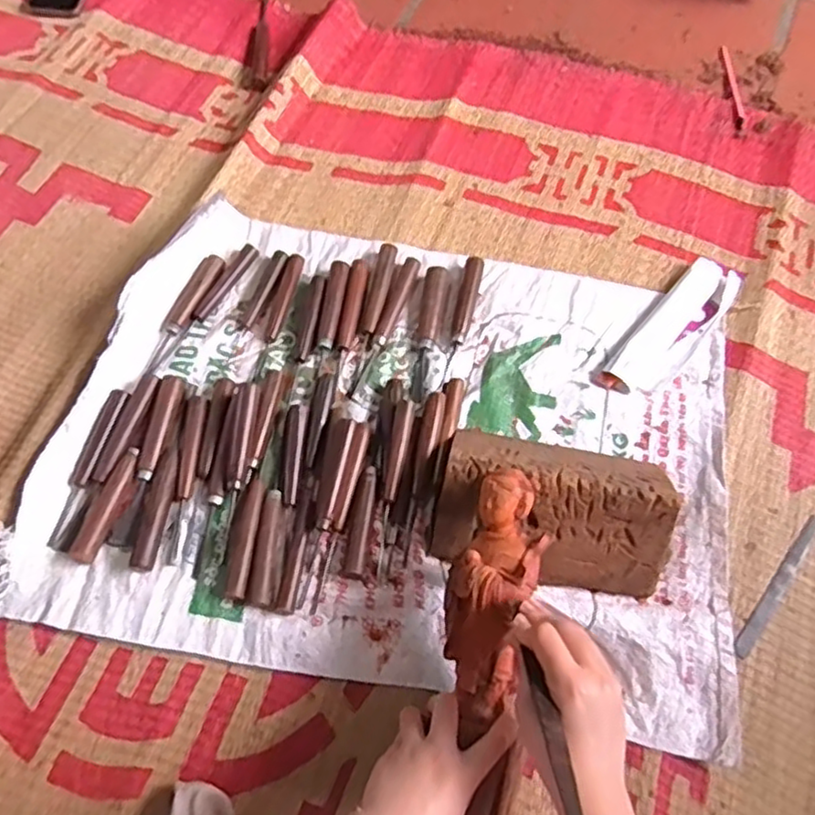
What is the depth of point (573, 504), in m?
0.59
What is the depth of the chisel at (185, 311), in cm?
74.3
